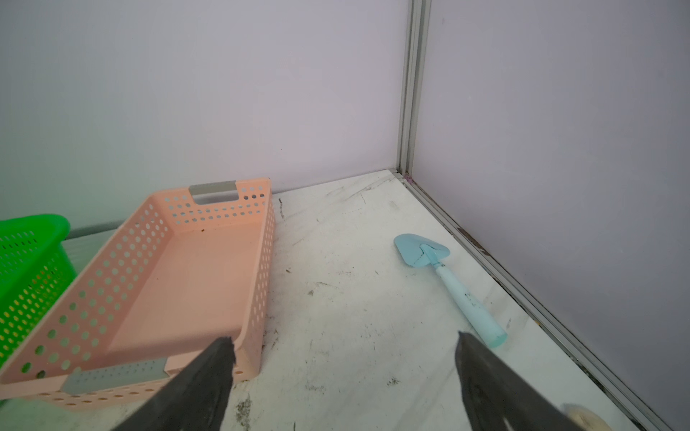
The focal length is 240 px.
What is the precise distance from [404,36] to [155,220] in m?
0.58

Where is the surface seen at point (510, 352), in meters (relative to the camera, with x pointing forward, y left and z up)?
(0.273, -0.192, -0.152)

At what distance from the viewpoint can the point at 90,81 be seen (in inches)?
15.30

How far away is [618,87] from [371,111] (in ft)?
1.29

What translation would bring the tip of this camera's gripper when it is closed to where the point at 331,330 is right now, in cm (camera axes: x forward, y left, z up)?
(20.8, 1.1, -9.3)

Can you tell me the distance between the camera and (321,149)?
56.8 cm

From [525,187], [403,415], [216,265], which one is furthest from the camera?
[216,265]

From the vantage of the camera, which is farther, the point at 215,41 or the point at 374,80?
the point at 374,80

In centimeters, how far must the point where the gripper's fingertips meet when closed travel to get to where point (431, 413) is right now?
21.6

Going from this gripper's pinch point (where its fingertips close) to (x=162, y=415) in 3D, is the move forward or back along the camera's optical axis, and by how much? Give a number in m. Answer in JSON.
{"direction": "back", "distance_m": 0.034}

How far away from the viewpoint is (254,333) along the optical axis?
0.26m

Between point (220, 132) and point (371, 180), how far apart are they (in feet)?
1.10

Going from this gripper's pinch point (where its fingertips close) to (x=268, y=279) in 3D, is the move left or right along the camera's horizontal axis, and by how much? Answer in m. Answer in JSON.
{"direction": "left", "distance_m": 0.103}

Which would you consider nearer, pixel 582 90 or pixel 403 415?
pixel 403 415

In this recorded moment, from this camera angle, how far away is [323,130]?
546 mm

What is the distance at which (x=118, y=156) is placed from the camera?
1.481 ft

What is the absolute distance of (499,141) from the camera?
1.224 ft

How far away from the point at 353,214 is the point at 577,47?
1.188ft

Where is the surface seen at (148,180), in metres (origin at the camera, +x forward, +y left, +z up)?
(0.488, 0.389, 0.053)

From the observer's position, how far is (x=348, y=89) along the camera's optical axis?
51.8 centimetres

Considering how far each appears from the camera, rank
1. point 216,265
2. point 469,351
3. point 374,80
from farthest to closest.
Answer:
point 374,80 → point 216,265 → point 469,351

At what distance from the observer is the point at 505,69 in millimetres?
339

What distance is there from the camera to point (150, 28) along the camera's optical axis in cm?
37.7

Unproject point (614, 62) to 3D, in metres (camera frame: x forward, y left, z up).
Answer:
(0.234, -0.266, 0.133)

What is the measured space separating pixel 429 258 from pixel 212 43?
1.590 feet

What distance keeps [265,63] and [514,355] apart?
1.824 ft
